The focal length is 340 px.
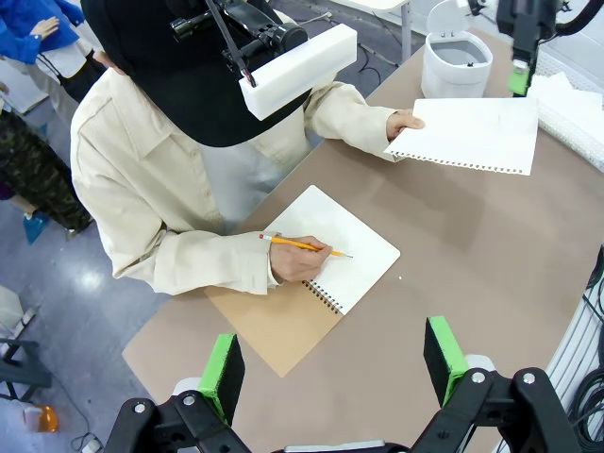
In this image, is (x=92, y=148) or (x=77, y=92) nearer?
(x=92, y=148)

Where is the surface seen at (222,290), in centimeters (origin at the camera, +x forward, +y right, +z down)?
(57.8, -13.8, 10.2)

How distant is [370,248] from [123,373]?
143.8cm

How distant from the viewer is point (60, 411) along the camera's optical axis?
135.2cm

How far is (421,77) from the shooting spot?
0.70 metres

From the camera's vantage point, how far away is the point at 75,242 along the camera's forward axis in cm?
175.8

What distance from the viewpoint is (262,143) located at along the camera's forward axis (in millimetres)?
630

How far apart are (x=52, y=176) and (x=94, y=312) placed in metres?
0.76

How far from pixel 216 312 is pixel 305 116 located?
1.375 ft

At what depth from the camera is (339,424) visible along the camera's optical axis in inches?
18.10

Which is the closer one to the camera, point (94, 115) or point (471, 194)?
point (94, 115)

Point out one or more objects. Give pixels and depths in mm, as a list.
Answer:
- paper [467, 135]: 419 mm

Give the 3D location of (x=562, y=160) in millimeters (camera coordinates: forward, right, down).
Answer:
(567, 557, -151)

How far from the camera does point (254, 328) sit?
0.54 m

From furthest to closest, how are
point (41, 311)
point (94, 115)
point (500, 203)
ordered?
1. point (41, 311)
2. point (500, 203)
3. point (94, 115)

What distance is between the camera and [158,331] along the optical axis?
22.32 inches

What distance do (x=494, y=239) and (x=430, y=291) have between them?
0.15 meters

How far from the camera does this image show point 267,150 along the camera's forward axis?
2.136 feet
